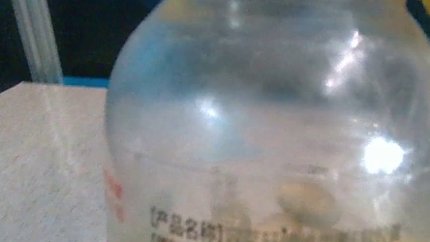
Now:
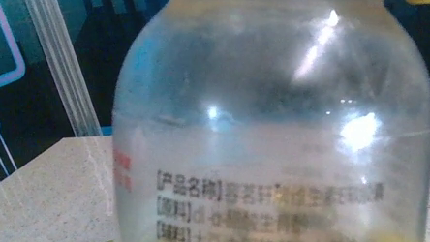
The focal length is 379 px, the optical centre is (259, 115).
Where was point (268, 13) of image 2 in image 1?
moved
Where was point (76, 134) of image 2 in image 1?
[34, 79]
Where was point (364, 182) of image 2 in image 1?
moved
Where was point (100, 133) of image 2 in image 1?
[61, 82]
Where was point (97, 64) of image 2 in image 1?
[67, 10]
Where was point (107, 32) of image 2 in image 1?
out of view
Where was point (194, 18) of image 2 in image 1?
moved
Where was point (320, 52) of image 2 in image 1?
moved
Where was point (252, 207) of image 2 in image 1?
moved
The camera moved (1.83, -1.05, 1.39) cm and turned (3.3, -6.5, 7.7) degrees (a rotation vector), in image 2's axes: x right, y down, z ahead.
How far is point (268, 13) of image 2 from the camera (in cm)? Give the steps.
In image 1: it moved, so can't triangulate
Estimated depth ≈ 5.0 cm
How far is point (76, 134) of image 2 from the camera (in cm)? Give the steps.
In image 1: (34, 79)
Lens distortion: small
Without the rotation = (34, 79) rotated by (-3.3, 6.5, -7.7) degrees = (88, 128)
Disparity in x = 88 − 76 = 12 px
Pixels from centre = 88 − 259 = -171 px
Depth = (focal length × move right − pixels from centre × move ahead) / disparity = (379 × 1.83 − (-171) × 1.39) / 12 = (693.57 − (-237.69)) / 12 = 931.26 / 12 = 77.6 cm
